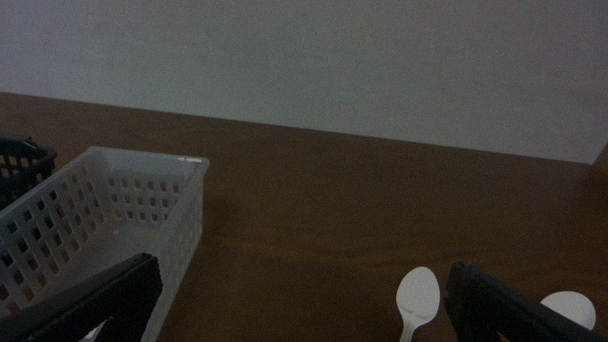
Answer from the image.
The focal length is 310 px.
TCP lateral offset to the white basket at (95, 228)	Left by 9 inches.
